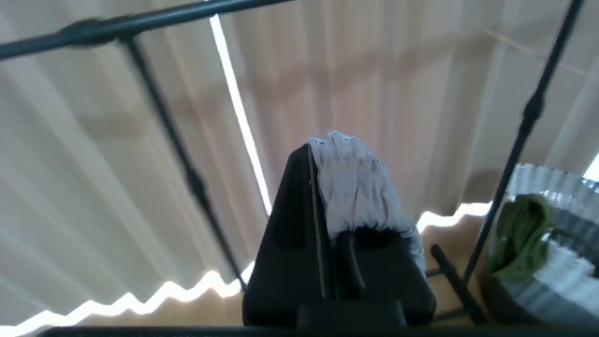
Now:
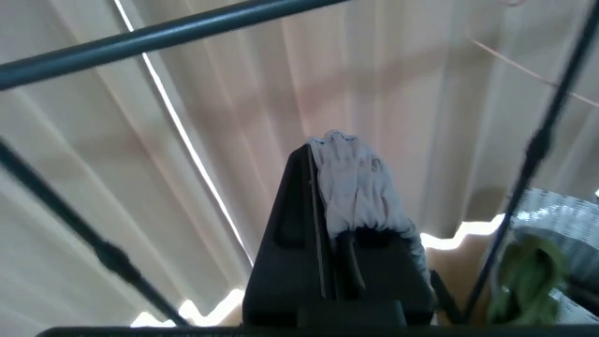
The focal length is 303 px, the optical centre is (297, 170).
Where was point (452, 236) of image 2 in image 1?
[452, 214]
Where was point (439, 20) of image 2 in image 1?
[451, 13]
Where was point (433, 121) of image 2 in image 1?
[442, 102]
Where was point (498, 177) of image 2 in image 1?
[493, 160]
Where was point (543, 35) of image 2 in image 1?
[534, 31]
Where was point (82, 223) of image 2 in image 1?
[184, 147]
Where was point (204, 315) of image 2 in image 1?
[225, 282]
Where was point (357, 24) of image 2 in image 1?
[386, 13]
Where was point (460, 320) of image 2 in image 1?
[460, 285]
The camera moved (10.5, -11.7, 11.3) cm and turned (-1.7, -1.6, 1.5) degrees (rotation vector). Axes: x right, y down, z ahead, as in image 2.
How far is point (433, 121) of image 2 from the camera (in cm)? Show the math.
Match in image 1: (442, 102)
Lens distortion: small
Corrected for the turn = (442, 102) rotated by (1.7, 1.6, -1.5) degrees = (452, 87)
Shift in y = 87 − 121 = -34 px
Pixels from centre = 87 − 170 = -83 px
Depth = (focal length × move down − pixels from centre × move ahead) / shift = (303 × (-11.7) − (-83) × 11.3) / (-34) = (-3545.1 − (-937.9)) / (-34) = -2607.2 / (-34) = 76.7 cm
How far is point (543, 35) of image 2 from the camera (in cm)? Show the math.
Match in image 1: (534, 31)
Lens distortion: small
Corrected for the turn = (534, 31) rotated by (1.7, 1.6, -1.5) degrees = (548, 10)
Shift in y = 10 − 35 = -25 px
Pixels from centre = 10 − 170 = -160 px
Depth = (focal length × move down − pixels from centre × move ahead) / shift = (303 × (-11.7) − (-160) × 11.3) / (-25) = (-3545.1 − (-1808)) / (-25) = -1737.1 / (-25) = 69.5 cm
